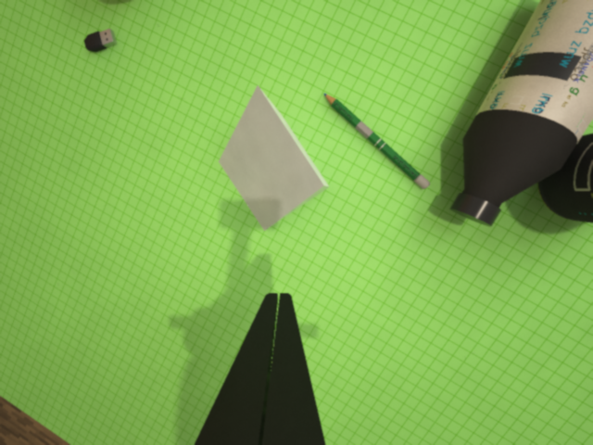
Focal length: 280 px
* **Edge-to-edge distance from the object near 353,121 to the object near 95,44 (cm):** 21
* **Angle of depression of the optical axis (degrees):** 79
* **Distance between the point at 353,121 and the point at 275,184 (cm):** 9
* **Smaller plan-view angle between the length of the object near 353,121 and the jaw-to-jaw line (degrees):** 42
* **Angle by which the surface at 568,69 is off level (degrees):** 13
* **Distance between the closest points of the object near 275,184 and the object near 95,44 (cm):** 15
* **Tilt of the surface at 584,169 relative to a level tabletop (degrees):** 90
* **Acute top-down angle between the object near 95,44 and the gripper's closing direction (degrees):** 12
